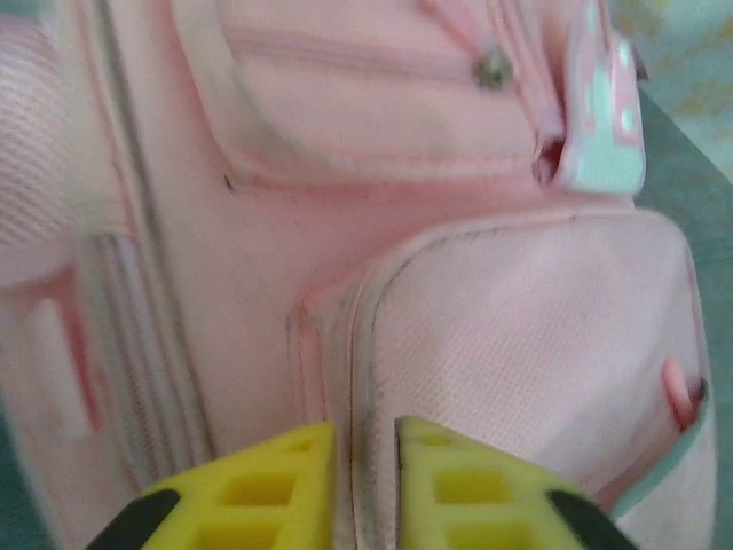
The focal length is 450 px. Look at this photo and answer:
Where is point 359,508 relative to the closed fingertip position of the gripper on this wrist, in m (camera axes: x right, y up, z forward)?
(-0.002, -0.018, 0.008)

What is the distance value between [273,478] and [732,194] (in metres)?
0.731

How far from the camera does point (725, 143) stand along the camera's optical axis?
53.5cm

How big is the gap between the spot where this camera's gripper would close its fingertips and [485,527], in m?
0.039

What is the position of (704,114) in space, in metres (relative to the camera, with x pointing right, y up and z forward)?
(0.385, 0.181, 0.499)

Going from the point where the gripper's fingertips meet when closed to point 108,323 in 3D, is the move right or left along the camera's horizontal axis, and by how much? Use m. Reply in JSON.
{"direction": "left", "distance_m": 0.065}

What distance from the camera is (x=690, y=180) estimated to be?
0.516 metres

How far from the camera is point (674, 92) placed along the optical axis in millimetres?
480

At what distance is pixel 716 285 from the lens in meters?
0.507

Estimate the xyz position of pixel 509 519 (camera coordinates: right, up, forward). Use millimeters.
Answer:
(19, -32, 58)

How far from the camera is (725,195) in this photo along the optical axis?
0.571 meters

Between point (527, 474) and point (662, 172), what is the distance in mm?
525

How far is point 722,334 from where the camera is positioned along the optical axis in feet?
1.629

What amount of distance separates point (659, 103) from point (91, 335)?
593mm

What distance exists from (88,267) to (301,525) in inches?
3.51

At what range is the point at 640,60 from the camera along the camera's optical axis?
1.482ft

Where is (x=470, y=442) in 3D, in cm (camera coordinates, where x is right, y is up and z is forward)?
(1.9, -2.9, 7.8)

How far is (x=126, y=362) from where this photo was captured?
11.4cm

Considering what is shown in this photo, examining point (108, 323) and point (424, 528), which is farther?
point (108, 323)

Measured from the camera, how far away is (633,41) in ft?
1.427

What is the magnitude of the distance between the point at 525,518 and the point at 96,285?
10.8 cm

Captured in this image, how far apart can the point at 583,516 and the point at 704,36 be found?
0.528 m

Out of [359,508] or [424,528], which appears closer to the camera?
[424,528]
